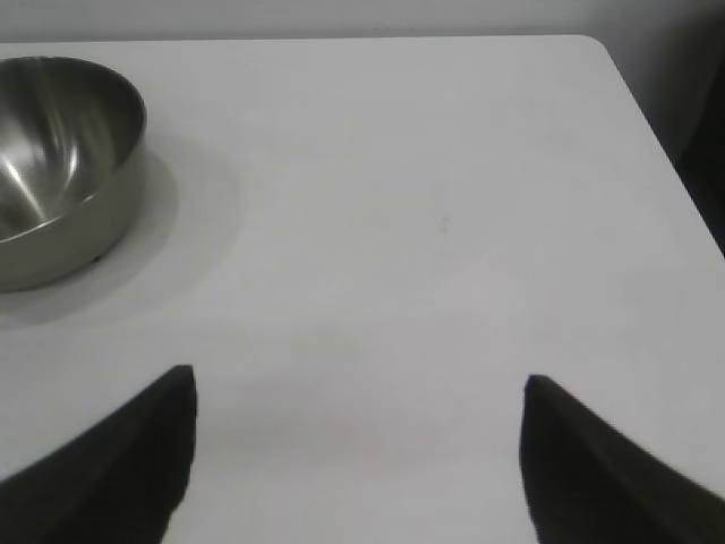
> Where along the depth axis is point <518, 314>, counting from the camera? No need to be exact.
~40 centimeters
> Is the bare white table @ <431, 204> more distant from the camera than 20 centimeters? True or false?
True
